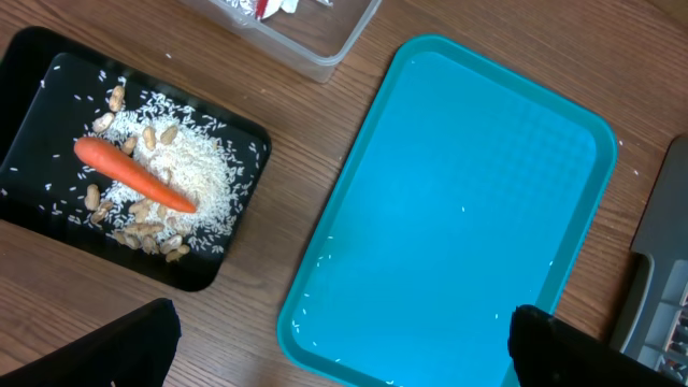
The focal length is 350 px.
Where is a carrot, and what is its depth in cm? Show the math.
Location: (97, 152)
Edges: (77, 140), (193, 212)
Apparent span = sqrt((193 - 77)^2 + (212 - 140)^2) = 137 px
Actual span ≈ 13.4 cm
Depth = focal length * actual span / apparent span = 350 * 13.4 / 137 = 34.2 cm
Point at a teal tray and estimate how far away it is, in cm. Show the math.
Location: (459, 213)
Edges: (336, 186), (563, 288)
Apparent span = sqrt((563 - 336)^2 + (288 - 186)^2) = 249 px
Actual span ≈ 30.4 cm
Depth = focal length * actual span / apparent span = 350 * 30.4 / 249 = 42.7 cm
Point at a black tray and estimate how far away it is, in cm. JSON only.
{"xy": [46, 116], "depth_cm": 37.1}
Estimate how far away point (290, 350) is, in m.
0.394
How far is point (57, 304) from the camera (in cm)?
37.8
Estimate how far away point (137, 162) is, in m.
0.369
